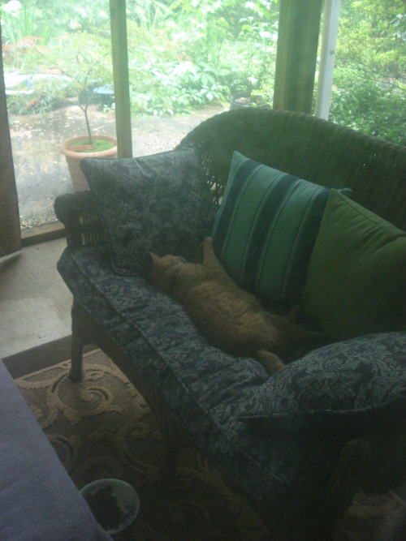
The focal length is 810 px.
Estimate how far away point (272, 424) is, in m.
1.866
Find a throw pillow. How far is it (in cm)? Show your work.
Location: (267, 229)
Endpoints: (262, 165), (274, 302)
Apparent size = √((274 - 262)² + (302 - 165)²) = 138 px
Physical size ≈ 40.8 cm
Depth = focal length × physical size / apparent size = 810 × 40.8 / 138 = 239.5 cm
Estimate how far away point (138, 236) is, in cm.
253.7
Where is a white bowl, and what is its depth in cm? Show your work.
Location: (112, 504)
Endpoints: (89, 483), (131, 521)
Apparent size = √((131 - 89)² + (521 - 483)²) = 57 px
Physical size ≈ 15.3 cm
Depth = focal length × physical size / apparent size = 810 × 15.3 / 57 = 217.4 cm
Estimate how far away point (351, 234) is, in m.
2.169
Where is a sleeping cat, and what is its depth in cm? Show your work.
Location: (230, 310)
Endpoints: (152, 256), (296, 357)
Apparent size = √((296 - 152)² + (357 - 256)²) = 176 px
Physical size ≈ 49.6 cm
Depth = focal length × physical size / apparent size = 810 × 49.6 / 176 = 228.3 cm
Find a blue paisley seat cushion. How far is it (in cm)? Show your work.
Location: (201, 384)
Endpoints: (67, 248), (316, 504)
Apparent size = √((316 - 67)² + (504 - 248)²) = 357 px
Physical size ≈ 92.1 cm
Depth = focal length × physical size / apparent size = 810 × 92.1 / 357 = 209.0 cm
